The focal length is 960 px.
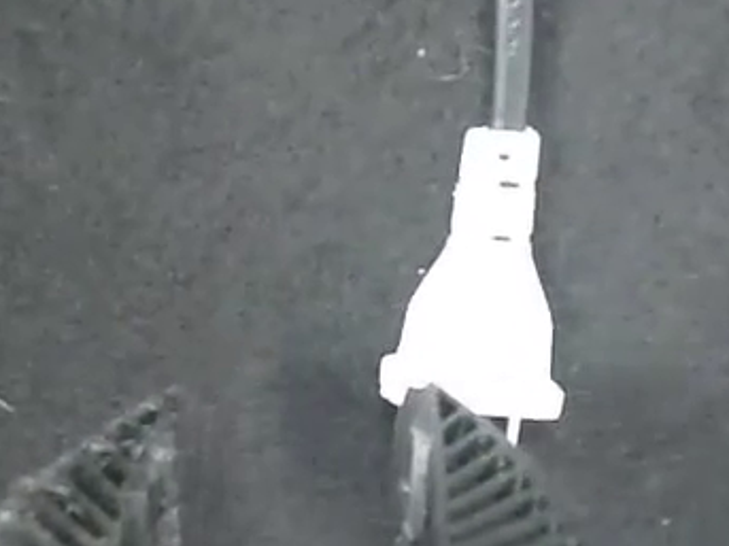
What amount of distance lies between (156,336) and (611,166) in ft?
0.224

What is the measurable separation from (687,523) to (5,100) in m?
0.117

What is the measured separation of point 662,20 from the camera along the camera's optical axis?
0.440ft

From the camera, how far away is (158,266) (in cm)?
13.6

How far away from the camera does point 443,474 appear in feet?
0.359

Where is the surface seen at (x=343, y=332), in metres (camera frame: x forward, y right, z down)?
(0.140, -0.003, 0.009)

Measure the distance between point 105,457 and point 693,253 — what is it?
0.086 m

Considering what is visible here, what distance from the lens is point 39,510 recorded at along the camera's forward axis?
9.9 cm

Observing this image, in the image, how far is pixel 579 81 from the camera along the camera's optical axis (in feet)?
0.443

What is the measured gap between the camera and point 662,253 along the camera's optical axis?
0.462 ft

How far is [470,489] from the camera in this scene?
4.24 inches

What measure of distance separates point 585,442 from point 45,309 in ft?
0.268

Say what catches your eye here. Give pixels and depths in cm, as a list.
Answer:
- white two-prong plug [483,313]: 13.8 cm

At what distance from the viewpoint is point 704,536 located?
15.1 centimetres

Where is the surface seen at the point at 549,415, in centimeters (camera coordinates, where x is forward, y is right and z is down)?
(14.3, 2.7, 2.1)
